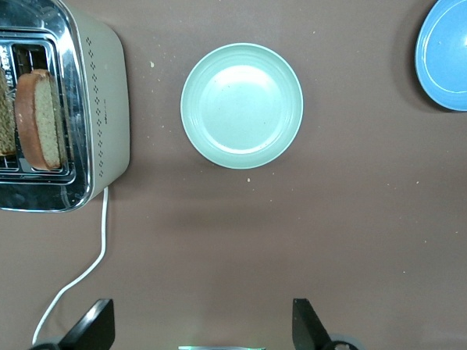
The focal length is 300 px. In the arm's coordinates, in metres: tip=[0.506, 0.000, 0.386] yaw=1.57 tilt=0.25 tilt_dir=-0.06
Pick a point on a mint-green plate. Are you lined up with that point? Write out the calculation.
Mint-green plate: at (242, 103)
Going straight down, the gripper lands at: (219, 152)
Offset right in the picture ≈ 0.040 m
Offset up in the picture ≈ 0.080 m
Picture right, in the arm's axes = (cos(yaw), sin(yaw)) = (cos(1.57), sin(1.57)) = (0.001, 1.000)
Picture up, in the arm's axes = (-sin(yaw), cos(yaw)) = (-1.000, 0.001)
Move = offset right × picture right + offset up × picture up = 0.040 × (0.001, 1.000) + 0.080 × (-1.000, 0.001) = (-0.080, 0.040) m
Goal = tip + move = (0.506, 0.000) + (-0.080, 0.040) = (0.426, 0.040) m
Distance to move = √((-0.080)² + 0.040²) = 0.089 m
Lined up (within 0.02 m)? 0.089 ≥ 0.02, so no
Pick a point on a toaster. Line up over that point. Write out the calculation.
Toaster: at (30, 34)
Going straight down, the gripper lands at: (219, 152)
Offset right in the picture ≈ -0.189 m
Offset up in the picture ≈ 0.166 m
Picture right, in the arm's axes = (cos(yaw), sin(yaw)) = (cos(1.57), sin(1.57)) = (0.001, 1.000)
Picture up, in the arm's axes = (-sin(yaw), cos(yaw)) = (-1.000, 0.001)
Move = offset right × picture right + offset up × picture up = -0.189 × (0.001, 1.000) + 0.166 × (-1.000, 0.001) = (-0.166, -0.189) m
Goal = tip + move = (0.506, 0.000) + (-0.166, -0.189) = (0.340, -0.189) m
Distance to move = √((-0.166)² + (-0.189)²) = 0.252 m
Lined up before the move (within 0.02 m)? 0.252 ≥ 0.02, so no
